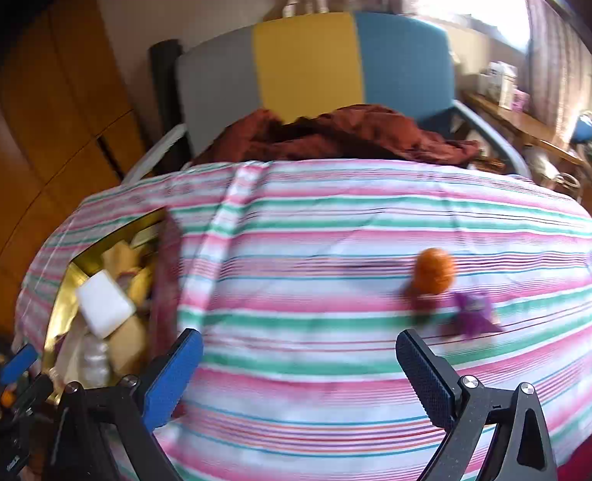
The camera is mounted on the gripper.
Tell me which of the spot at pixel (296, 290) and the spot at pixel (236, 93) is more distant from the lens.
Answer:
The spot at pixel (236, 93)
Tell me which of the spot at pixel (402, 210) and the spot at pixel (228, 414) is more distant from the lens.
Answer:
The spot at pixel (402, 210)
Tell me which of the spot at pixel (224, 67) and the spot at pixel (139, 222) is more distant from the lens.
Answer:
The spot at pixel (224, 67)
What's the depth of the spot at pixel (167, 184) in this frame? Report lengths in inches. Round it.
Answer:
~18 inches
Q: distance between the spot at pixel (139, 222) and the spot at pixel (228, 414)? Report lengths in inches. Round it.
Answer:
~12 inches
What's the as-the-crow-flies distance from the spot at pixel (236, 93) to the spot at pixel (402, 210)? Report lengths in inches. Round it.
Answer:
~33 inches
